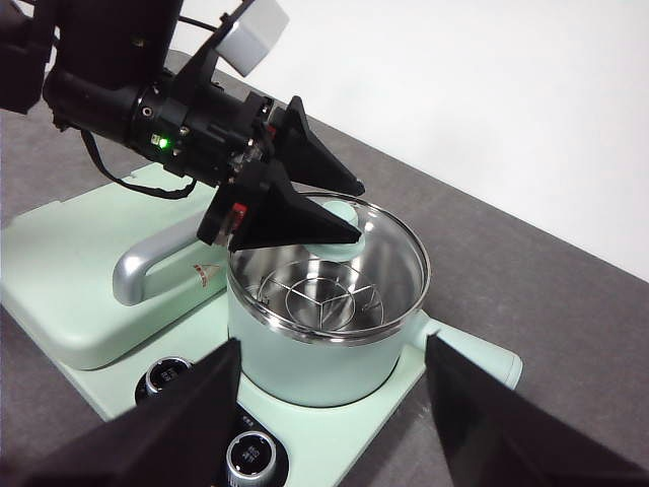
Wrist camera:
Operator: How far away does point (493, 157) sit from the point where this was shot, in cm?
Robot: roughly 67.6 cm
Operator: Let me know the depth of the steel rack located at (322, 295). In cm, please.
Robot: roughly 41.1 cm
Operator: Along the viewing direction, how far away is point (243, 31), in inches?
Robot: roughly 10.1 in
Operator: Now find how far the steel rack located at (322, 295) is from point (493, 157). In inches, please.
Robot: roughly 15.8 in
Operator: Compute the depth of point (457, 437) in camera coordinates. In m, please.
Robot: roughly 0.098 m
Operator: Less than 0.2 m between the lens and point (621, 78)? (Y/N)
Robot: N
